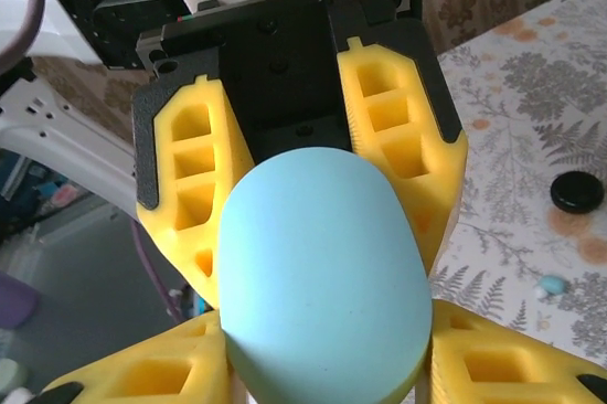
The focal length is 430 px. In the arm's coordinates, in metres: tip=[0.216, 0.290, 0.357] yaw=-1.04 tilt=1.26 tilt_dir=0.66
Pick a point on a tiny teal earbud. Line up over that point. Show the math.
Tiny teal earbud: pixel (553, 285)
Spot straight below the gripper: (327, 329)
Offset right in the picture ≈ 0.099 m
Offset up in the picture ≈ 0.160 m
Picture right, in the arm's axes = (cos(yaw), sin(yaw)) = (cos(-1.04), sin(-1.04)) = (0.506, -0.862)
Picture up, in the arm's axes = (-sin(yaw), cos(yaw)) = (0.862, 0.506)
Move = offset right × picture right + offset up × picture up = 0.099 × (0.506, -0.862) + 0.160 × (0.862, 0.506) = (0.188, -0.004) m
Goal = tip + move = (0.216, 0.290) + (0.188, -0.004) = (0.404, 0.286) m
Distance to move = √(0.188² + (-0.004)²) = 0.188 m
Lined up to begin with (within 0.02 m)? 0.188 ≥ 0.02, so no
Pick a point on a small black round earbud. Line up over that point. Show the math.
Small black round earbud: pixel (578, 193)
Spot straight below the gripper: (327, 329)
Offset right in the picture ≈ 0.154 m
Offset up in the picture ≈ 0.243 m
Picture right, in the arm's axes = (cos(yaw), sin(yaw)) = (cos(-1.04), sin(-1.04)) = (0.506, -0.862)
Picture up, in the arm's axes = (-sin(yaw), cos(yaw)) = (0.862, 0.506)
Move = offset right × picture right + offset up × picture up = 0.154 × (0.506, -0.862) + 0.243 × (0.862, 0.506) = (0.287, -0.010) m
Goal = tip + move = (0.216, 0.290) + (0.287, -0.010) = (0.503, 0.280) m
Distance to move = √(0.287² + (-0.010)²) = 0.287 m
Lined up to begin with (within 0.02 m)? 0.287 ≥ 0.02, so no
